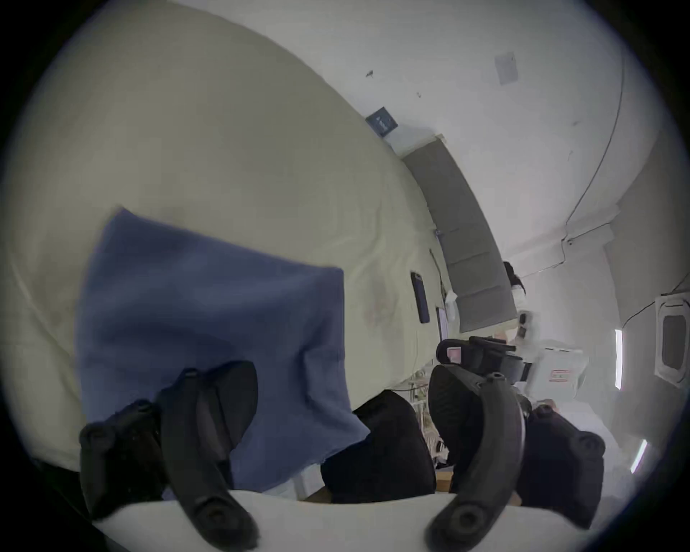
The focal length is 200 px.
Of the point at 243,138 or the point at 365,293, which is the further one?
the point at 365,293

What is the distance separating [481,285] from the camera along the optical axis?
31.58 inches

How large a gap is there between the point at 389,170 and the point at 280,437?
82.6 centimetres

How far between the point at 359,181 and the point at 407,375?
17.61 inches

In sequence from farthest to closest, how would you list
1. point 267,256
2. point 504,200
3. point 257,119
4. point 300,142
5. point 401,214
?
point 504,200 > point 401,214 > point 300,142 > point 257,119 > point 267,256

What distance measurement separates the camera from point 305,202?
276 mm

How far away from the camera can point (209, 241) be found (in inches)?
5.74

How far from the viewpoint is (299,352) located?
0.188m

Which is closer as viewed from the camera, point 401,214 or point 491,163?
point 401,214

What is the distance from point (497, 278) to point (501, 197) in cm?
165.6

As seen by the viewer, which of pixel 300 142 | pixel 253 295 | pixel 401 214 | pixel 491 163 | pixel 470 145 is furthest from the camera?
pixel 491 163

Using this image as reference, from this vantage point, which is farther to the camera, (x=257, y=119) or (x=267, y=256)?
(x=257, y=119)

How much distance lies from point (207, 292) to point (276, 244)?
102mm

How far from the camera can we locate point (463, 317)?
0.828m

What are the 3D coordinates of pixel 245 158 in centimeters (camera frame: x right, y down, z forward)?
(-12.2, -14.6, 20.5)

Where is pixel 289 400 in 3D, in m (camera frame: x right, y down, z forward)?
(-0.051, 0.113, 0.160)

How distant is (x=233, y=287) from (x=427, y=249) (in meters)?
0.744

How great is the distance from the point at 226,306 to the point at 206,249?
0.163ft

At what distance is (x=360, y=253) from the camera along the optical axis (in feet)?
1.173

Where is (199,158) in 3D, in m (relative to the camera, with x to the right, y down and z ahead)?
(-0.152, -0.124, 0.154)

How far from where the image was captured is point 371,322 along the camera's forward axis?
32.3 centimetres

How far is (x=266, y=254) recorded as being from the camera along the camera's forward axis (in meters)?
0.200

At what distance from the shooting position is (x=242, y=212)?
0.189m
